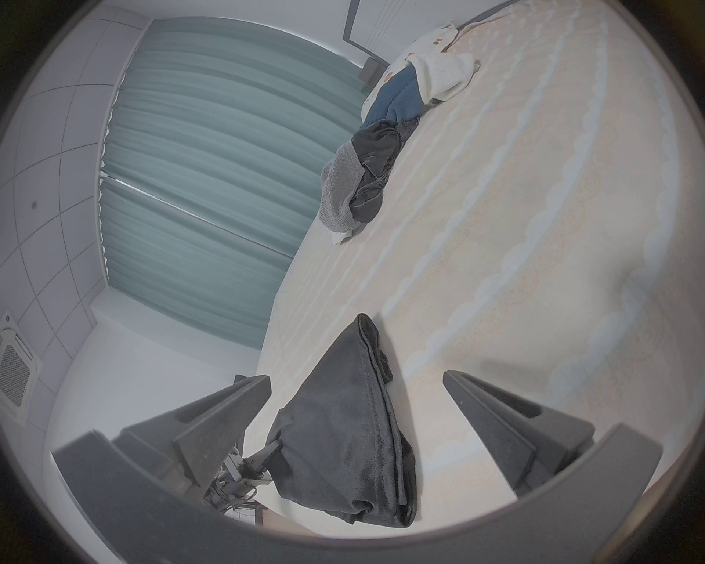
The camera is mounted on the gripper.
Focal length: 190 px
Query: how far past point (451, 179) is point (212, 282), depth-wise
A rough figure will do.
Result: approx. 1589 mm
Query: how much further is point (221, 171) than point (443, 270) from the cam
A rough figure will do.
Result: approx. 1062 mm
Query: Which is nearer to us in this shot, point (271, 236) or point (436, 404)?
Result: point (436, 404)
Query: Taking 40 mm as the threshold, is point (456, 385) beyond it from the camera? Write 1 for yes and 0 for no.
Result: 1
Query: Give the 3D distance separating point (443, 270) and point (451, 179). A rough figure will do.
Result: approx. 117 mm
